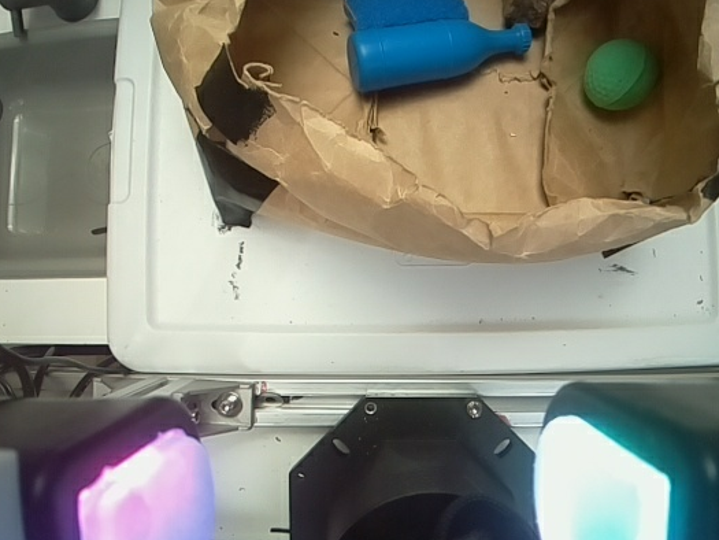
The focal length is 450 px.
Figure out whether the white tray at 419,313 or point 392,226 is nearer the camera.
It's point 392,226.
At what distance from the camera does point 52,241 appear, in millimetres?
It's 339 millimetres away.
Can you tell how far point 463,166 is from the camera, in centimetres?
Roughly 27.7 centimetres.
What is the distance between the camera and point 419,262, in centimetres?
Its depth is about 28.0 centimetres.
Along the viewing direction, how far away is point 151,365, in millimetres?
It's roughly 283 millimetres from the lens.
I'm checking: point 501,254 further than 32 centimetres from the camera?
nope
